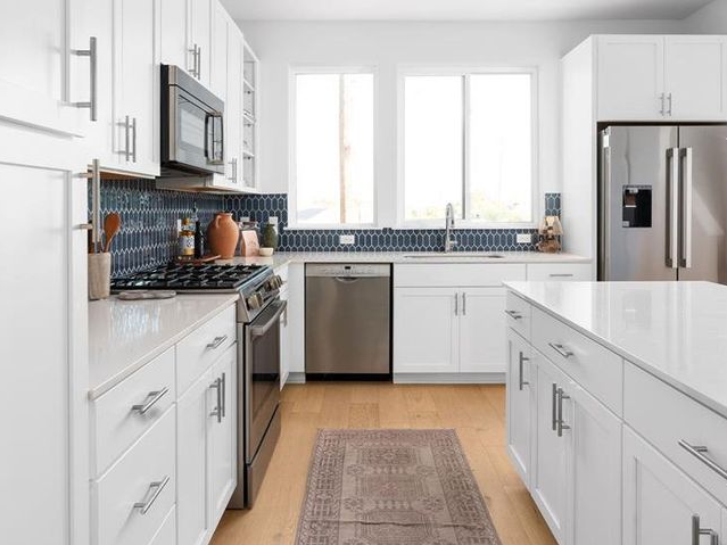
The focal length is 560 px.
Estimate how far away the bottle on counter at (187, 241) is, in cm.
343.2
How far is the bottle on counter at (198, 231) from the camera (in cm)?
374.4
